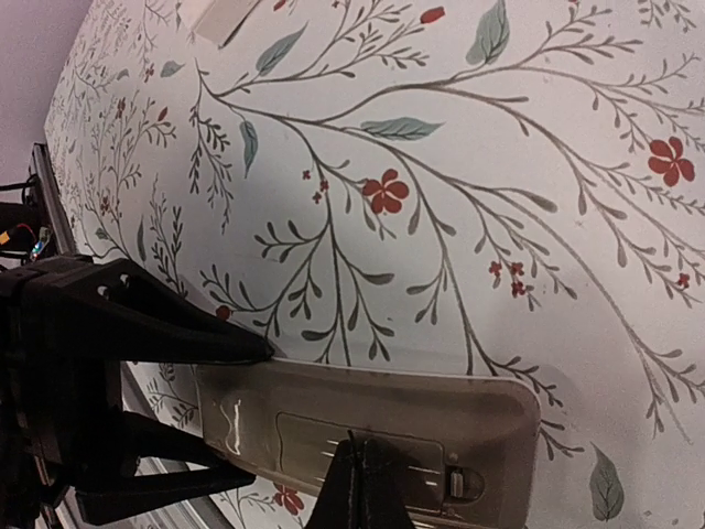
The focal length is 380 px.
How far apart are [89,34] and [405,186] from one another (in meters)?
0.493

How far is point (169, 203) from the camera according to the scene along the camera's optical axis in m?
0.187

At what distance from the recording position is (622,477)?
0.077 m

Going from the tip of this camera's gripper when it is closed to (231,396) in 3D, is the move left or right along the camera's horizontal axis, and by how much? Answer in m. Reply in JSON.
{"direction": "left", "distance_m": 0.046}

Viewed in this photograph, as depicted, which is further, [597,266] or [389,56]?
[389,56]

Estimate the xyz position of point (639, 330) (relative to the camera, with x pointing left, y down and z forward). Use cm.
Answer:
(-7.6, 1.8, 7.9)

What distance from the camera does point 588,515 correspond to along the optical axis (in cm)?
8.0

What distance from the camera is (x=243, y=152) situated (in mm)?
155

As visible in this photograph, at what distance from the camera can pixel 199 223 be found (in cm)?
17.1

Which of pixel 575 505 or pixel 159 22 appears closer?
pixel 575 505

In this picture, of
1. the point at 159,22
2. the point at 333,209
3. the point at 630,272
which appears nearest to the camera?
the point at 630,272

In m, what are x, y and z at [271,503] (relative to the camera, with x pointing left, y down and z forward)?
(0.038, 0.111, 0.146)

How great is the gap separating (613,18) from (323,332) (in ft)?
0.471

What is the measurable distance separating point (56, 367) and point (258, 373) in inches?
2.87

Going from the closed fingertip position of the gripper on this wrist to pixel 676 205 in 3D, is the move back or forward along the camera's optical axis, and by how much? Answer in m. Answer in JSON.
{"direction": "back", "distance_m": 0.020}

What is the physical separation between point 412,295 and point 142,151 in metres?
0.198

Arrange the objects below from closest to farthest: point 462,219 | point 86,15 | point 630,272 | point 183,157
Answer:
point 630,272, point 462,219, point 183,157, point 86,15

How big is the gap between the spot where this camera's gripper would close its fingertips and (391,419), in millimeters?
13

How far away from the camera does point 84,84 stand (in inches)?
12.25

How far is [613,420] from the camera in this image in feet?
0.265

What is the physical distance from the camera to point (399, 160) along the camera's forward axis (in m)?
0.117

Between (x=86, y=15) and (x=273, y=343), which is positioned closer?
(x=273, y=343)

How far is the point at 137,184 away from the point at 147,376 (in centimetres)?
12.1

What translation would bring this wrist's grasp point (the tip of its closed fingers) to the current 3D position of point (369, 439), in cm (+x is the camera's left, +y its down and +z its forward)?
(-0.3, -0.3, 0.4)

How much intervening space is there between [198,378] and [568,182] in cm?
14.7

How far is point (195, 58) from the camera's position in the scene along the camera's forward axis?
0.183m

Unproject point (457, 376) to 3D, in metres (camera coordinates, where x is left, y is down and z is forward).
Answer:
(-0.031, 0.034, 0.105)
